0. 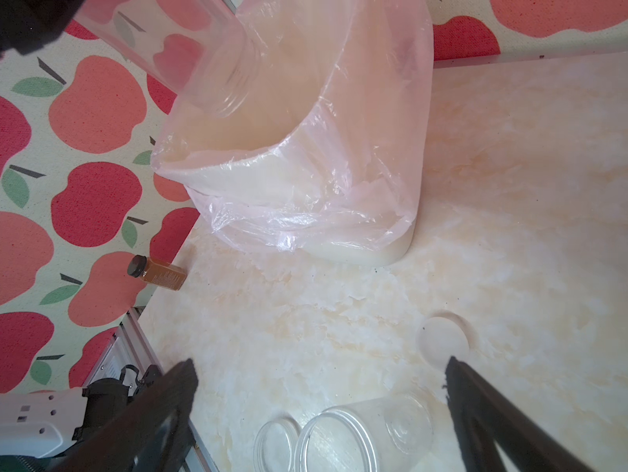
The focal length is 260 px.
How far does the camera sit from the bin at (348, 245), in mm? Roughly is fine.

233 mm.

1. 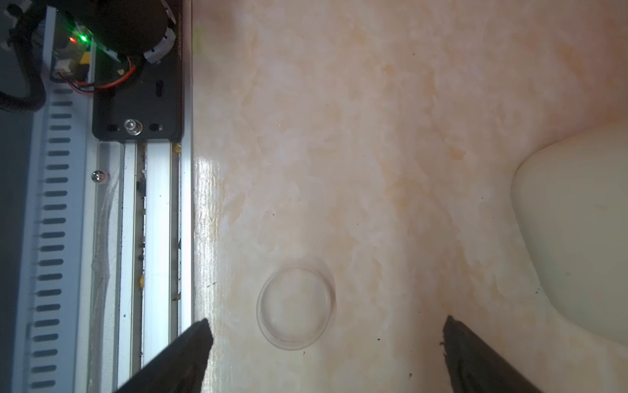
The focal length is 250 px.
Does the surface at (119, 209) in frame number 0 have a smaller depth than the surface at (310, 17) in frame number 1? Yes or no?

No.

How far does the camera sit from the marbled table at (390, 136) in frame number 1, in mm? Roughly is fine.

259 mm.

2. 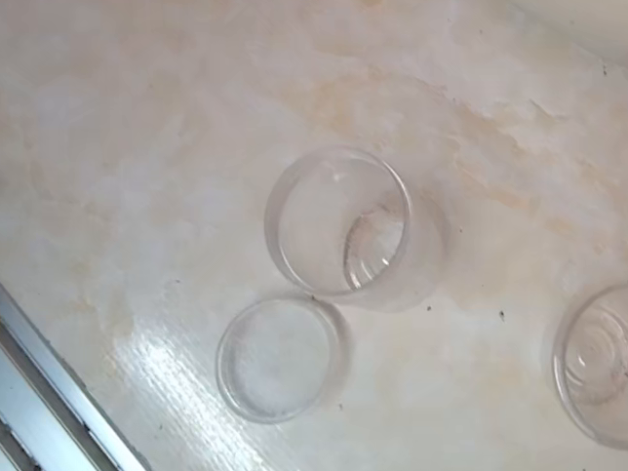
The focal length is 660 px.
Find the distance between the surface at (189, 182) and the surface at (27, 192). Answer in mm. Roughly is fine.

96 mm.

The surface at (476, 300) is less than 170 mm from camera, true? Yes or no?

No.

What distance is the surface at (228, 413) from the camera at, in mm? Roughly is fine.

420 mm.

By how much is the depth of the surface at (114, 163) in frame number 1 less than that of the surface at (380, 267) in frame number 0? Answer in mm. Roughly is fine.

151 mm.

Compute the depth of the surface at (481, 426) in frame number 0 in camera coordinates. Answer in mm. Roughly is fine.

79 mm.

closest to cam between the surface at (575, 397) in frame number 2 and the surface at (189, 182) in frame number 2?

The surface at (575, 397) in frame number 2.

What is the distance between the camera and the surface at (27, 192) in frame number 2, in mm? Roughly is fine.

479 mm.

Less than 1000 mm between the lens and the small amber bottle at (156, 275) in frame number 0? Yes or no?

Yes.

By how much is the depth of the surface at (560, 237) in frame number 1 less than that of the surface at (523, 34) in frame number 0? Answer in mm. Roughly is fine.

172 mm.

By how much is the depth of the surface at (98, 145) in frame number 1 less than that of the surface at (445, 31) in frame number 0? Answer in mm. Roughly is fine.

216 mm.

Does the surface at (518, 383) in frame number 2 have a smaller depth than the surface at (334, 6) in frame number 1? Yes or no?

No.

